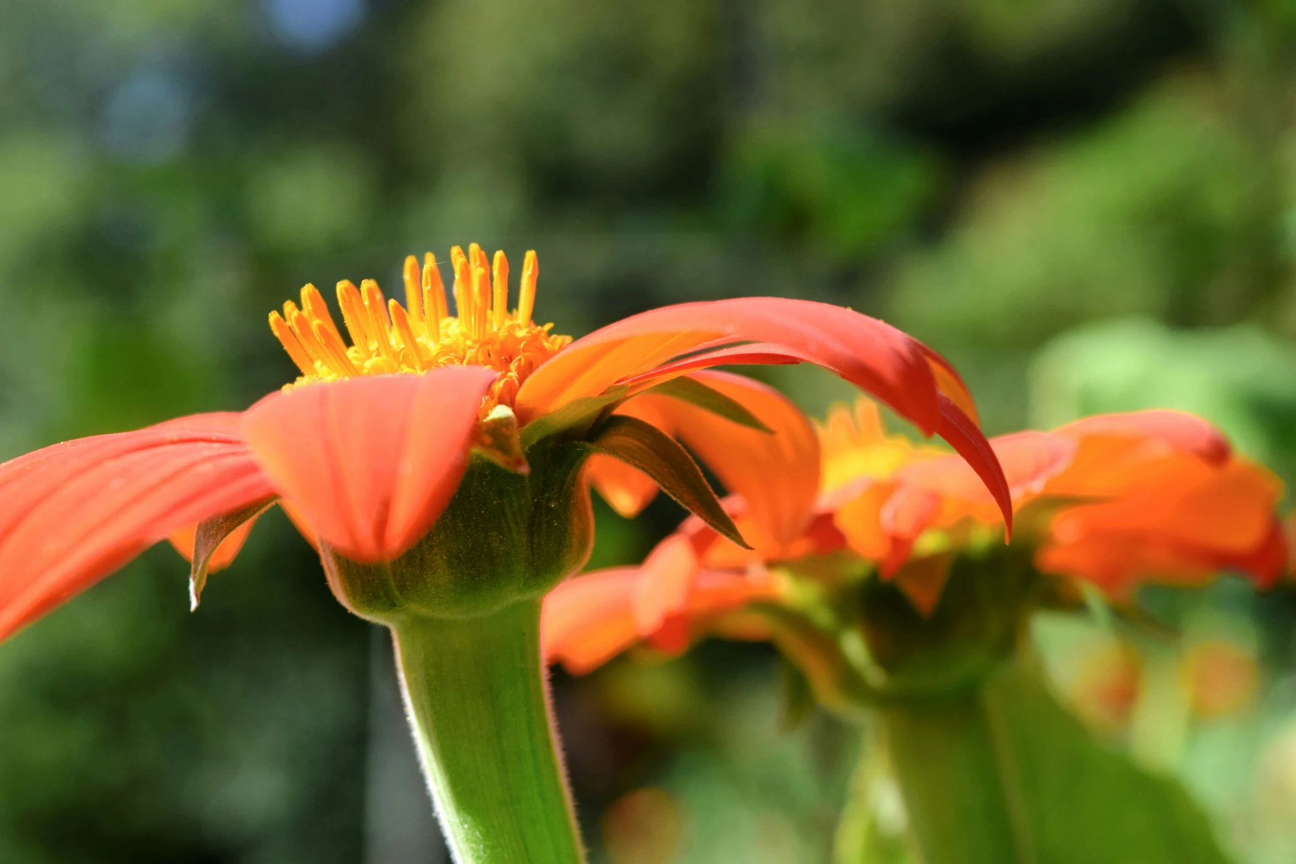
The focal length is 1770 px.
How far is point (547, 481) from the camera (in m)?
0.12
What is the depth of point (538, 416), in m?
0.12
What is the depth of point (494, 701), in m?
0.12
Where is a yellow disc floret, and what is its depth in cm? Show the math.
Location: (423, 327)
Edge pixels: (275, 334), (571, 337)
Apparent size = √((571 − 275)² + (337 − 334)²) = 296 px
Actual size ≈ 2.3 cm
Depth = focal length × actual size ÷ apparent size = 1770 × 2.3 ÷ 296 = 13.8 cm
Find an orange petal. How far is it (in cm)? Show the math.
Location: (784, 344)
Edge pixels: (555, 355), (963, 390)
Apparent size = √((963 − 555)² + (390 − 355)²) = 409 px
Actual size ≈ 2.4 cm
Depth = focal length × actual size ÷ apparent size = 1770 × 2.4 ÷ 409 = 10.4 cm
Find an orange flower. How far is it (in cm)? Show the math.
Location: (938, 513)
Edge pixels: (550, 596), (1270, 477)
Apparent size = √((1270 − 550)² + (596 − 477)²) = 730 px
Actual size ≈ 6.1 cm
Depth = focal length × actual size ÷ apparent size = 1770 × 6.1 ÷ 730 = 14.8 cm
